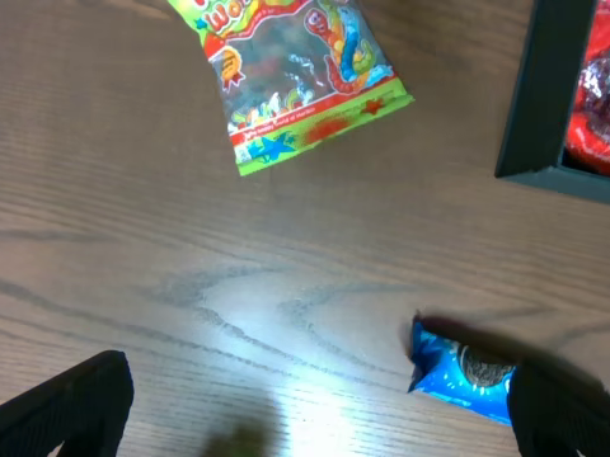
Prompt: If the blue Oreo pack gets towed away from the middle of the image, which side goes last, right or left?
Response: left

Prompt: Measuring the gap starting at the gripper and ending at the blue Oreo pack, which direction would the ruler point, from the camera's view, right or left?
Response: right

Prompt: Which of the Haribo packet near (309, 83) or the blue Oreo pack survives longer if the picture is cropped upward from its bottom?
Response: the Haribo packet

